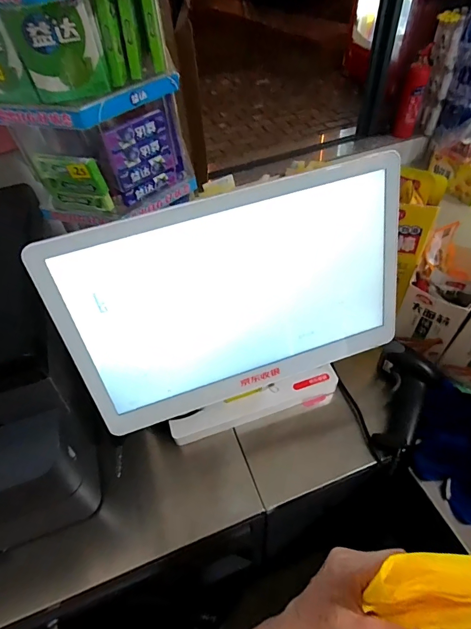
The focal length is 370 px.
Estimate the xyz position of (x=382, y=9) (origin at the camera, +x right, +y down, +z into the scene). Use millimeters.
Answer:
(758, -1571, 1932)

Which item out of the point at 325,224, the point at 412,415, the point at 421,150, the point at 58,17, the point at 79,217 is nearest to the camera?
the point at 58,17

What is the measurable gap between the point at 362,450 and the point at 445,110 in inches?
94.66

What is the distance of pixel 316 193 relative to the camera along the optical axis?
40.5 centimetres

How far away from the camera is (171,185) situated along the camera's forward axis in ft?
1.523

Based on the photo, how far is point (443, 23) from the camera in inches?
78.02

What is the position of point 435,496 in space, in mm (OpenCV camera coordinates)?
(258, 235, 484)

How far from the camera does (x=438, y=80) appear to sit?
2138mm

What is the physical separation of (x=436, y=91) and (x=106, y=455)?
259.6 cm

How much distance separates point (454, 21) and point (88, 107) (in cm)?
244.4

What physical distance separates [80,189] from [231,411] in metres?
0.347

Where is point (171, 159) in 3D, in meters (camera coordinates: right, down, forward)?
(-0.076, -0.183, 0.444)

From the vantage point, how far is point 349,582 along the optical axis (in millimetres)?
267

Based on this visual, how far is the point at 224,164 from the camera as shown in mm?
1961

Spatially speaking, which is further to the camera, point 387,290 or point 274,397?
point 274,397

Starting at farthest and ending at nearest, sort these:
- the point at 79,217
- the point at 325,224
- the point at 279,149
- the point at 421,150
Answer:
1. the point at 421,150
2. the point at 279,149
3. the point at 79,217
4. the point at 325,224

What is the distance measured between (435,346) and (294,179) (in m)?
0.359

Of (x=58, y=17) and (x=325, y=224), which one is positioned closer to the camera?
(x=58, y=17)

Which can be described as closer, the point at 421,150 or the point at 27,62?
the point at 27,62

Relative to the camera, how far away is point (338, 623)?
0.849 feet

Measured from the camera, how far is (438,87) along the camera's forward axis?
2149mm

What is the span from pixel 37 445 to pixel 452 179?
2.488 m

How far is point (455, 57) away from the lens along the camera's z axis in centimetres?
201.7
